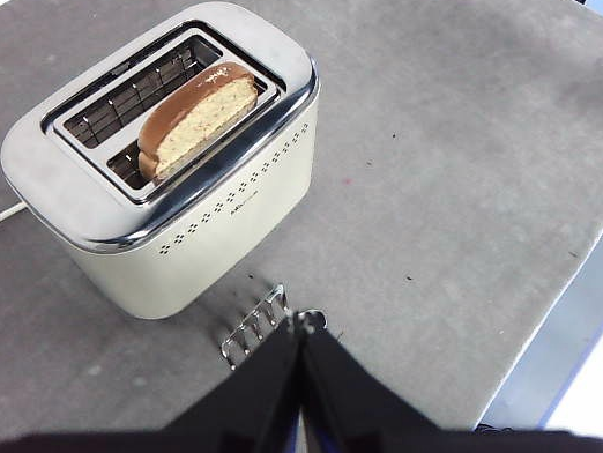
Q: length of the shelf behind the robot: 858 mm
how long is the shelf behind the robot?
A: 858 mm
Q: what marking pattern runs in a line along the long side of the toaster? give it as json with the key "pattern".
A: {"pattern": "small dark dots in little groups"}
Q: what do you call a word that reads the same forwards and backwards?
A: it's called a palindrome.
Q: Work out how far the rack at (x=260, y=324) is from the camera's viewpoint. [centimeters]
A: approx. 52.6 cm
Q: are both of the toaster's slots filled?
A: no, one is empty
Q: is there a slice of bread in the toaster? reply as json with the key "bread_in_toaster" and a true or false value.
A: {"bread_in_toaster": true}
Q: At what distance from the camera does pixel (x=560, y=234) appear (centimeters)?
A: approx. 58.7 cm
